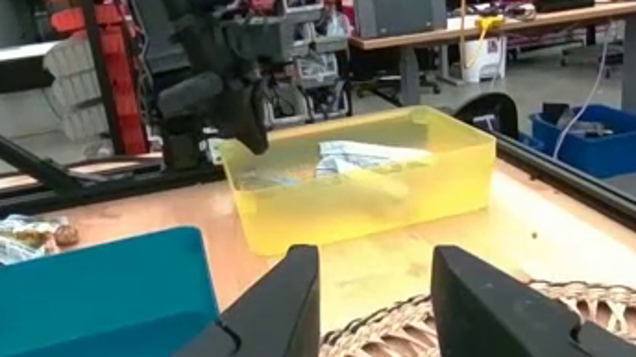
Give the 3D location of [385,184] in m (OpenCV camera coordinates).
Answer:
(0.061, 0.005, 0.548)

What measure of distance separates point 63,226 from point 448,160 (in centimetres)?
40.9

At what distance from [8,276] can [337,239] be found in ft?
0.892

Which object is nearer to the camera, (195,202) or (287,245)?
(287,245)

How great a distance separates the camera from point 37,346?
1.450 ft

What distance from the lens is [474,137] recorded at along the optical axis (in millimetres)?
606

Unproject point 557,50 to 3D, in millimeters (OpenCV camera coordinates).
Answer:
(2015, -1075, 5020)

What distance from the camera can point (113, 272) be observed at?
441 mm

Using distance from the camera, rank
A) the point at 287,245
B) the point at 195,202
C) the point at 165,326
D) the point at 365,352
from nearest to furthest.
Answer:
the point at 365,352 → the point at 165,326 → the point at 287,245 → the point at 195,202

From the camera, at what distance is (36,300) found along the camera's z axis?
0.432 meters

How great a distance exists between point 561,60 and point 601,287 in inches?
193.24

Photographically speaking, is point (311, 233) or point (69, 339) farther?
point (311, 233)

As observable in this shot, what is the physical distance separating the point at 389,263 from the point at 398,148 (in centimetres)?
18.2

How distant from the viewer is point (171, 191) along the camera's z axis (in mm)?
745

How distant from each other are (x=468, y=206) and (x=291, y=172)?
204 millimetres

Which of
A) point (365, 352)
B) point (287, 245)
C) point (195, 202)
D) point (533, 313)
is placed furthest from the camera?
point (195, 202)

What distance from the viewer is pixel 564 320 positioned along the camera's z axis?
7.5cm

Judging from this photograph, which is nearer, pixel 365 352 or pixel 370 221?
pixel 365 352

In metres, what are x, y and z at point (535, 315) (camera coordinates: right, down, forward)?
(0.028, 0.018, 0.077)

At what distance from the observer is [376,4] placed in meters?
2.387

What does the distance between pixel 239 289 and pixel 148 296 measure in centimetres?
8.1

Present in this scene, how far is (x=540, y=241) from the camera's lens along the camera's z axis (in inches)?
20.25

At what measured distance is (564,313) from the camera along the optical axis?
0.078m
